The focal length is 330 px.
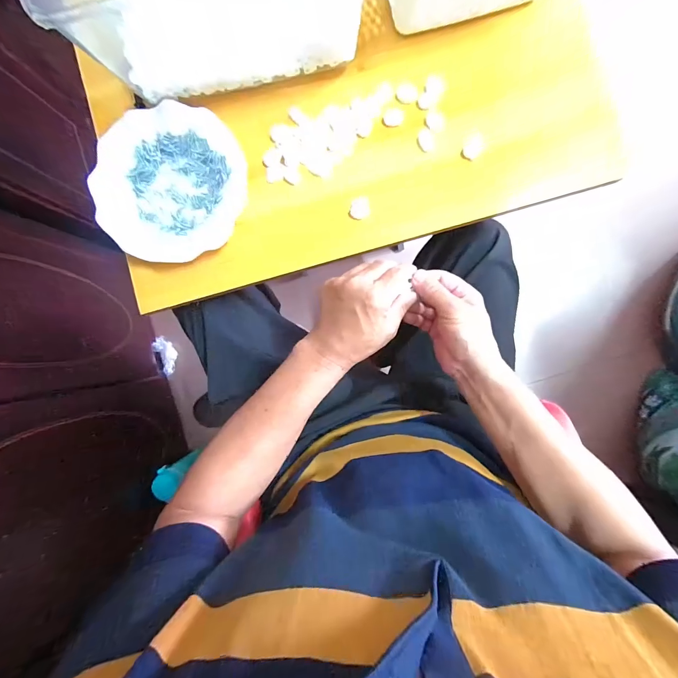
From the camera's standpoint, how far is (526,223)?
3.186 feet

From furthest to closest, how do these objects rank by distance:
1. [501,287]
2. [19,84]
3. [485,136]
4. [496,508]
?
[19,84] → [501,287] → [485,136] → [496,508]

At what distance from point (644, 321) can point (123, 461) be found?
1.332 metres

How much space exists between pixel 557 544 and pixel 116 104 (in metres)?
0.664

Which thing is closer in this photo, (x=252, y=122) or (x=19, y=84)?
(x=252, y=122)

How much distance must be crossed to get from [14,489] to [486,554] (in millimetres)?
647

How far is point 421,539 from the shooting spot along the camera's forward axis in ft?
0.831

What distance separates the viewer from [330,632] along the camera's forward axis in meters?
0.182

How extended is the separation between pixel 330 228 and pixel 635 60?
48.72 inches

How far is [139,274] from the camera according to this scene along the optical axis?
1.330ft

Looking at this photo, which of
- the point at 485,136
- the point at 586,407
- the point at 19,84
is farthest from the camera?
the point at 586,407

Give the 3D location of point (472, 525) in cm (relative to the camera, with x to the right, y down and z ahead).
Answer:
(10.5, 14.7, 26.1)

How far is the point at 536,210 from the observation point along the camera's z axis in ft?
3.147

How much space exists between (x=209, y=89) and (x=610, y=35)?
1.273 metres

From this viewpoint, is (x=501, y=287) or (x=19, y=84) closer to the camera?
(x=501, y=287)

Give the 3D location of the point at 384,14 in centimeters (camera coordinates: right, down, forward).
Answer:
(5.5, -38.7, 39.5)

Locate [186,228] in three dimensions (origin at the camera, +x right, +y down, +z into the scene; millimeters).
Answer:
(-183, -133, 398)

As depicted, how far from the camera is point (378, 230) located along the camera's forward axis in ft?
1.314

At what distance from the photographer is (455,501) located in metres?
0.289

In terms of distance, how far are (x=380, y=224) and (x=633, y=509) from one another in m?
0.381

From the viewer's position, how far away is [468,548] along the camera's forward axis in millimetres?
239

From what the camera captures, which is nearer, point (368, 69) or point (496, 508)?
point (496, 508)

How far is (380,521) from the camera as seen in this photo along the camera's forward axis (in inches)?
11.10
